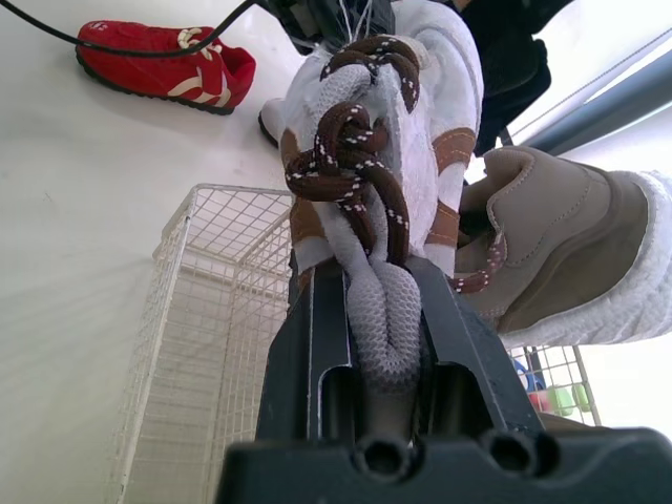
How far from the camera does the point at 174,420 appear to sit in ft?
0.996

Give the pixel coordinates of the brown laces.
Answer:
(356, 158)

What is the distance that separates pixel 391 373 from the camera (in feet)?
0.199

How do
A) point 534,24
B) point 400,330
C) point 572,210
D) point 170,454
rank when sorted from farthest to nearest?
1. point 534,24
2. point 170,454
3. point 572,210
4. point 400,330

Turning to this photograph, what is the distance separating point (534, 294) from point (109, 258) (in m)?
0.306

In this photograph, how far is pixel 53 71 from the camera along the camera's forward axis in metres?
0.362

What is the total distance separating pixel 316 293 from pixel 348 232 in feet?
0.043

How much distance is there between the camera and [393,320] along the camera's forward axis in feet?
0.210

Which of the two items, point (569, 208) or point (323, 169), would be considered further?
point (569, 208)

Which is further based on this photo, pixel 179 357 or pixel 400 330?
pixel 179 357

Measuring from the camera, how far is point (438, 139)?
4.25 inches

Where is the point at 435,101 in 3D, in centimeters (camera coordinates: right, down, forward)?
(2.7, -4.1, 11.4)

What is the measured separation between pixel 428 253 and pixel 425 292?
1.15 inches

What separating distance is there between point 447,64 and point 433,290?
0.274ft

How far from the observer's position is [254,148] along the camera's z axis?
0.478m

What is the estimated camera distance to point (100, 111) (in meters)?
0.375

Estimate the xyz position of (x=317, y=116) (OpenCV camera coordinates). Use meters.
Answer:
(-0.004, -0.025, 0.078)

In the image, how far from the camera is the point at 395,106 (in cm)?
7.9
